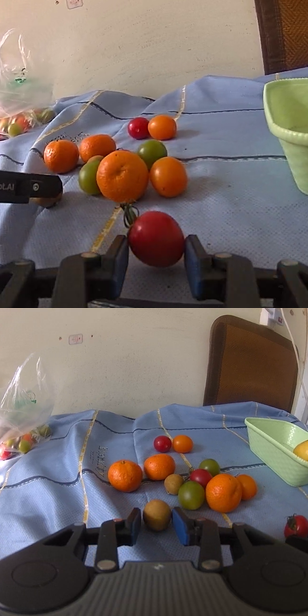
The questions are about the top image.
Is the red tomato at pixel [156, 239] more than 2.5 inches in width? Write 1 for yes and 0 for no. 0
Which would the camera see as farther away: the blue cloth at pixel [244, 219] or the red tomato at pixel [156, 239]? The blue cloth
